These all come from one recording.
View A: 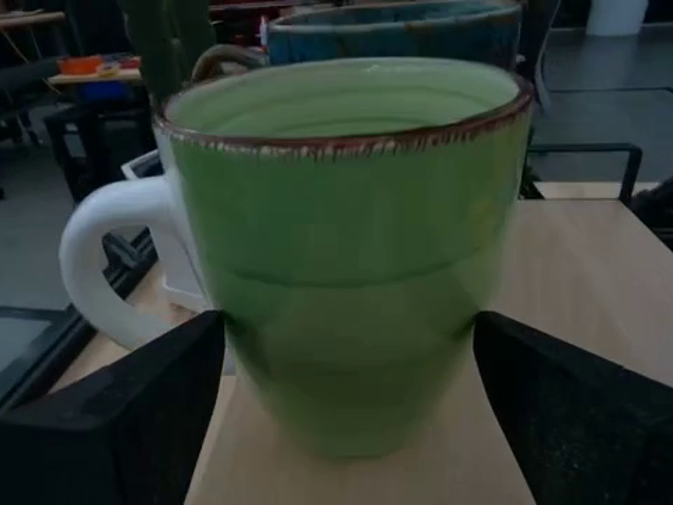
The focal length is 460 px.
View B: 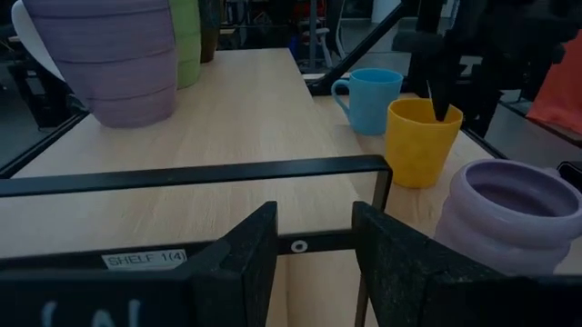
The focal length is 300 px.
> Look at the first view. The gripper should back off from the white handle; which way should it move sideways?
right
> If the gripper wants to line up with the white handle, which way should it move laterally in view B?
left
